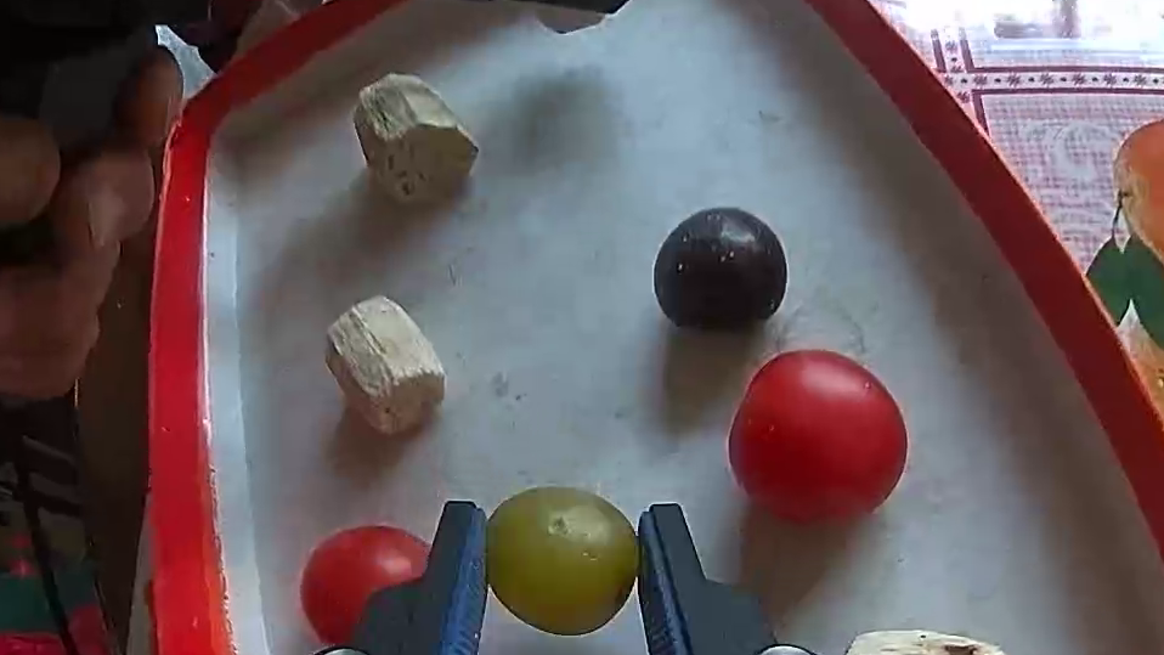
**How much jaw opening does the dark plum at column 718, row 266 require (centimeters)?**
approx. 2.8 cm

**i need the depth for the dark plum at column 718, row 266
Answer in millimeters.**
approx. 148 mm

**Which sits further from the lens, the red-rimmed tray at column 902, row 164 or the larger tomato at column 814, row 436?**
the red-rimmed tray

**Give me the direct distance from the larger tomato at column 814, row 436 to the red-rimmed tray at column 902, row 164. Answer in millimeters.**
approx. 78 mm

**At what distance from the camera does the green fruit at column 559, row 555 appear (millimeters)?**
approx. 117 mm

